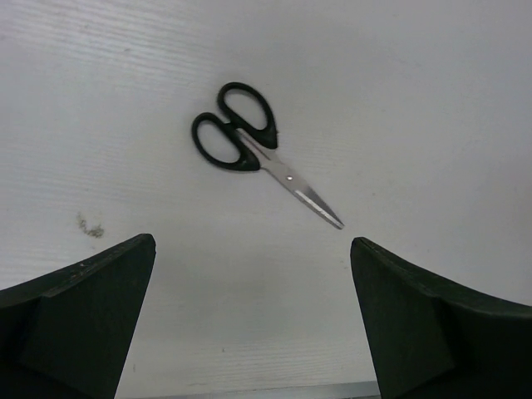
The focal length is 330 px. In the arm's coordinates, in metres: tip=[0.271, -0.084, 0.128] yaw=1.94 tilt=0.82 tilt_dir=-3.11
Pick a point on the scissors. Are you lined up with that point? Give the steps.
Scissors: pixel (255, 145)
Going straight down, the gripper lands at: (208, 209)
Gap right in the image: about 0.036 m
Gap up in the image: about 0.051 m
Image right, in the arm's axes = (cos(yaw), sin(yaw)) = (cos(1.94), sin(1.94)) = (-0.361, 0.933)
Image up, in the arm's axes = (-sin(yaw), cos(yaw)) = (-0.933, -0.361)
Move = gap right * image right + gap up * image up = 0.036 * (-0.361, 0.933) + 0.051 * (-0.933, -0.361) = (-0.061, 0.015) m
Goal = tip + move = (0.271, -0.084) + (-0.061, 0.015) = (0.210, -0.069) m
Length of the move = sqrt((-0.061)^2 + 0.015^2) = 0.063 m
Lined up (within 0.02 m)? 0.063 >= 0.02, so no
